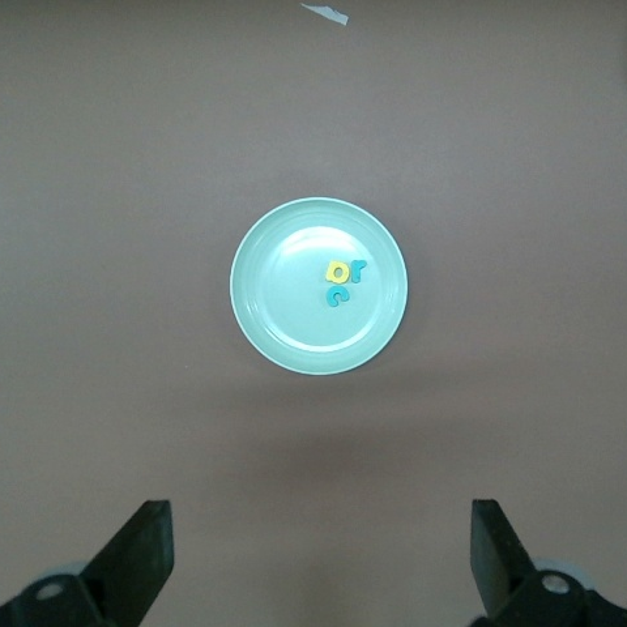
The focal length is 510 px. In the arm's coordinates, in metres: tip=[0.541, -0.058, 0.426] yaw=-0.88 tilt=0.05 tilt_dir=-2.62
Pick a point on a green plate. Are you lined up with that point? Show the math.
Green plate: at (278, 315)
Going straight down, the gripper lands at: (350, 321)
Error right in the picture ≈ -0.082 m
Error up in the picture ≈ 0.009 m
Picture right, in the arm's axes = (cos(yaw), sin(yaw)) = (cos(-0.88), sin(-0.88)) = (0.637, -0.771)
Picture up, in the arm's axes = (-sin(yaw), cos(yaw)) = (0.771, 0.637)
Move = error right × picture right + error up × picture up = -0.082 × (0.637, -0.771) + 0.009 × (0.771, 0.637) = (-0.045, 0.069) m
Goal = tip + move = (0.541, -0.058) + (-0.045, 0.069) = (0.496, 0.011) m
Length of the move = √((-0.045)² + 0.069²) = 0.082 m
Lined up (within 0.02 m)? 0.082 ≥ 0.02, so no
